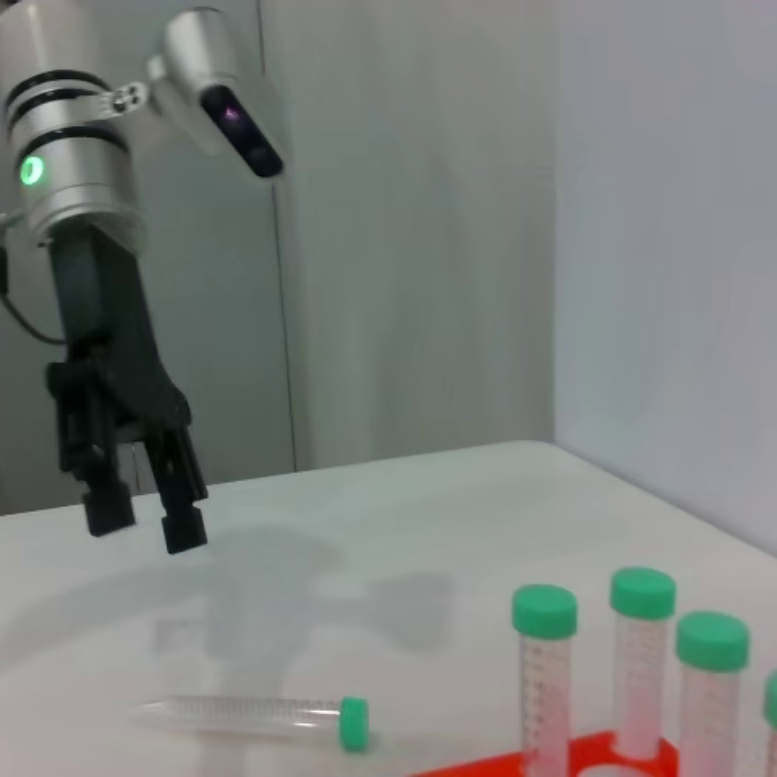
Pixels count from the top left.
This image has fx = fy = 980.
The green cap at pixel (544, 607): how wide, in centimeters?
2.2cm
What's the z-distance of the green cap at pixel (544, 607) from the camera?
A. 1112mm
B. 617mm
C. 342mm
C
